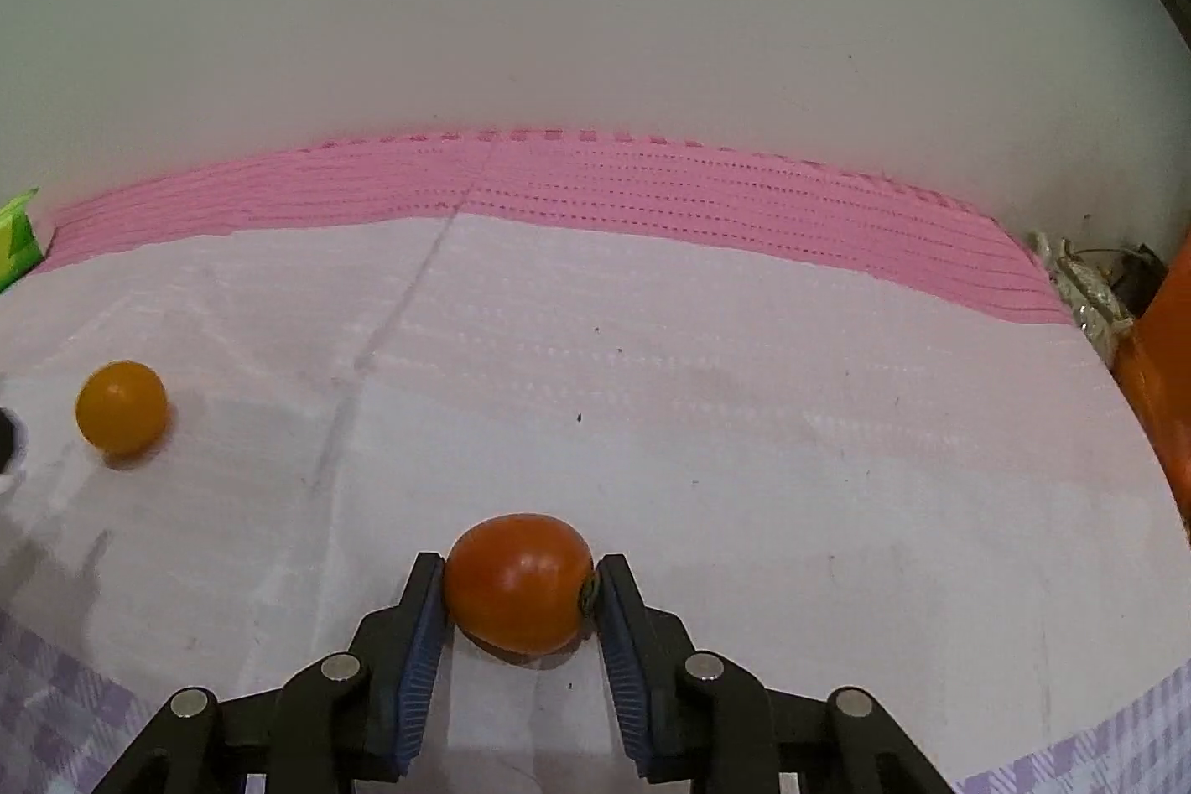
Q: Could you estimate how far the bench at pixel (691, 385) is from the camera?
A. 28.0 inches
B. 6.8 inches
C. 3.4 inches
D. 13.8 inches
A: B.
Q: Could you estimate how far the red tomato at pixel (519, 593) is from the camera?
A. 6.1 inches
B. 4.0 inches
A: B.
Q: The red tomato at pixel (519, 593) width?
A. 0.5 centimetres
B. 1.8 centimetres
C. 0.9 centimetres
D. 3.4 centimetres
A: D.
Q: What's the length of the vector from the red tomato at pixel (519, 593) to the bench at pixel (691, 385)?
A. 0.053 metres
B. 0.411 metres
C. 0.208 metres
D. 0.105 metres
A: D.
